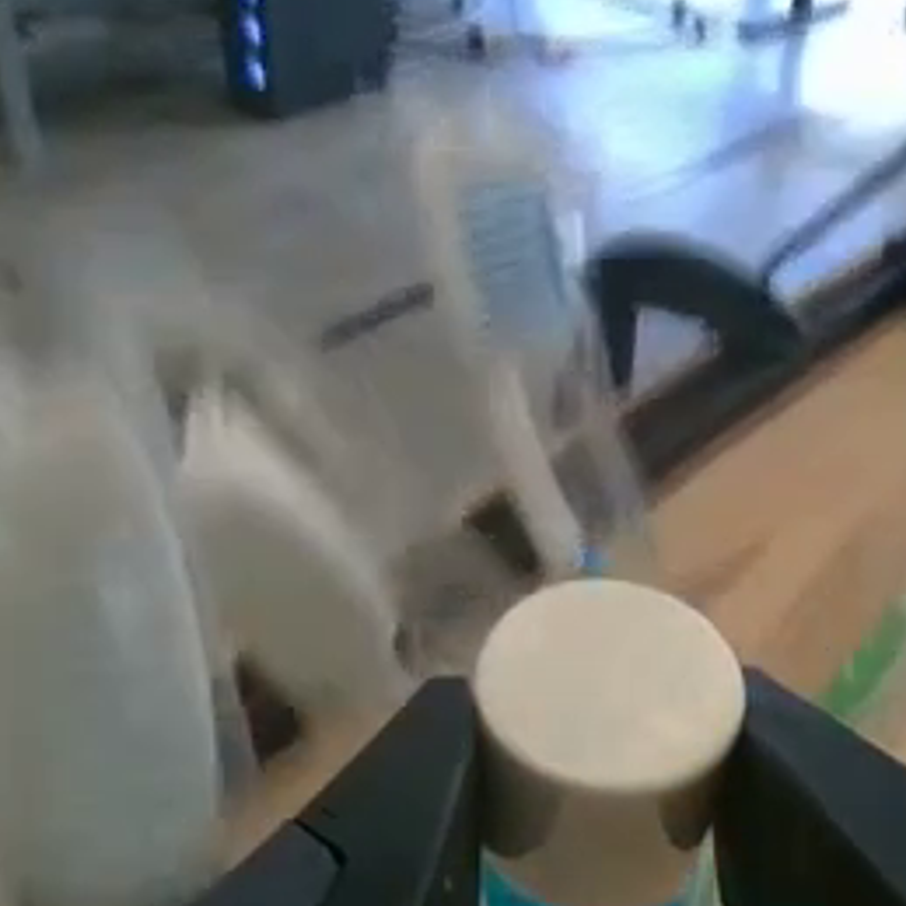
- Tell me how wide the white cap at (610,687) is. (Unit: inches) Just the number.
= 0.7
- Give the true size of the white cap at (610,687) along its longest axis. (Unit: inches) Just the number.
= 1.1
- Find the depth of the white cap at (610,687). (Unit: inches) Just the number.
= 3.6
